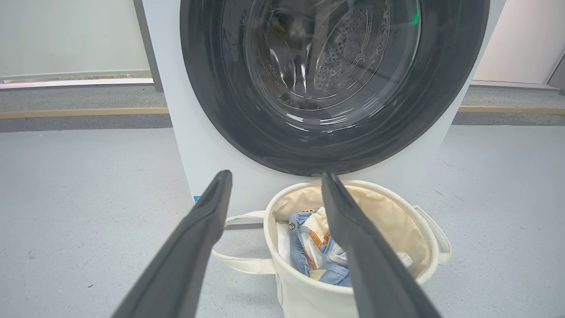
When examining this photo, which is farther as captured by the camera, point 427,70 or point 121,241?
point 121,241

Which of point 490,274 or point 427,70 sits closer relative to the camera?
point 427,70

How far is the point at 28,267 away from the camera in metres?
0.562

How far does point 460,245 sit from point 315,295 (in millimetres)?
546

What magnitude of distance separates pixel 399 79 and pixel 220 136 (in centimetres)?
36.8

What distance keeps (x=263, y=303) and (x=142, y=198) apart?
0.539 meters

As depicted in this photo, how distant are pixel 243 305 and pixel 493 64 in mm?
1892

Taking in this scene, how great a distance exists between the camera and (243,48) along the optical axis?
1.269 feet

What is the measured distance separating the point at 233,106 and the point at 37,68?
1.480m

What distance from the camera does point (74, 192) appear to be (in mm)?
792

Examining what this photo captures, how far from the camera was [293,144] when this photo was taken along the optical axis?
46.3 centimetres

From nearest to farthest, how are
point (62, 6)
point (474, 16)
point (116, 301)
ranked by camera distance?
point (474, 16)
point (116, 301)
point (62, 6)

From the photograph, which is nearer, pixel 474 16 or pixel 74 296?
pixel 474 16

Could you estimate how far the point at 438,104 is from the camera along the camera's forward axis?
0.418 meters

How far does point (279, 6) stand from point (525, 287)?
2.842 feet

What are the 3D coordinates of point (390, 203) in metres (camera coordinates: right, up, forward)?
(0.235, -0.098, 0.502)

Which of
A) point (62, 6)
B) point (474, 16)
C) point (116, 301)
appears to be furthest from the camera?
point (62, 6)

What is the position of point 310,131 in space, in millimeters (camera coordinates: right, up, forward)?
(57, 55, 471)

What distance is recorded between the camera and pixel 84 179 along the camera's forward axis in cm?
85.0

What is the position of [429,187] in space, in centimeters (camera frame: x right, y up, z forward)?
(54.6, -10.9, 84.6)

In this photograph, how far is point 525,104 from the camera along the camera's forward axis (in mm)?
1247

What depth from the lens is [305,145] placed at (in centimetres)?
46.6

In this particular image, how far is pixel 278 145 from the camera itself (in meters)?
0.459
